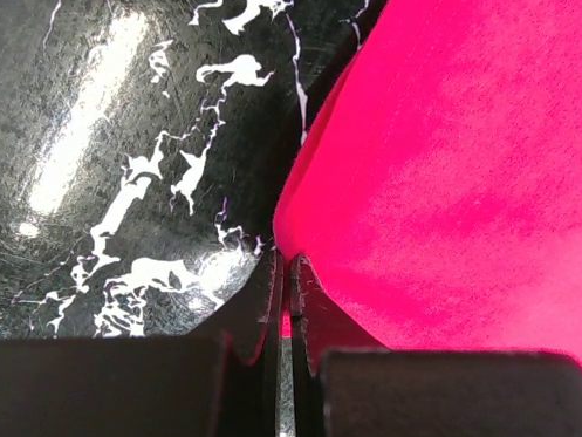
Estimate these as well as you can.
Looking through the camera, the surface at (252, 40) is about 142 millimeters away.
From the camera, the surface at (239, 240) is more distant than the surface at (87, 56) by 29 millimeters.
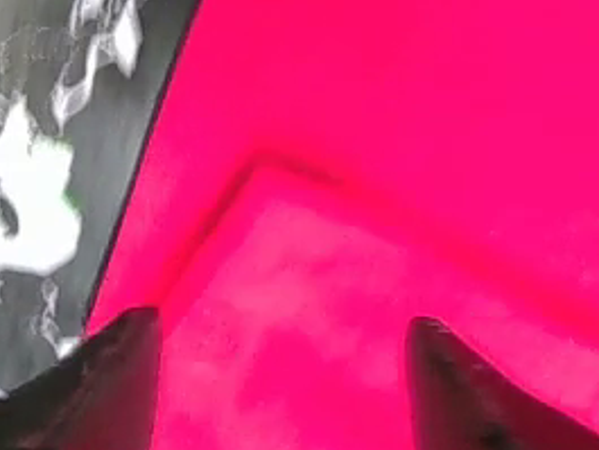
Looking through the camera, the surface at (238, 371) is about 216 millimeters away.
